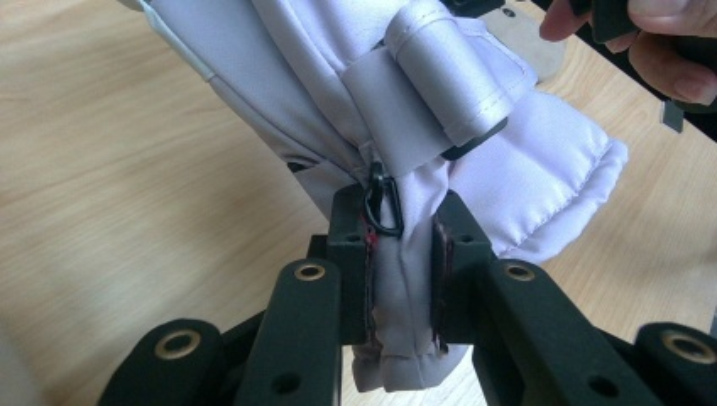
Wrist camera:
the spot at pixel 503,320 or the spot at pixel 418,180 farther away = spot at pixel 418,180
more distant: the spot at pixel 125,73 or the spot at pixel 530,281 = spot at pixel 125,73
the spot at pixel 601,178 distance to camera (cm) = 14.2
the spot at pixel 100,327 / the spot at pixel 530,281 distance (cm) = 18.9
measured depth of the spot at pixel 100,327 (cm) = 17.1
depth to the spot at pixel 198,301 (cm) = 18.7
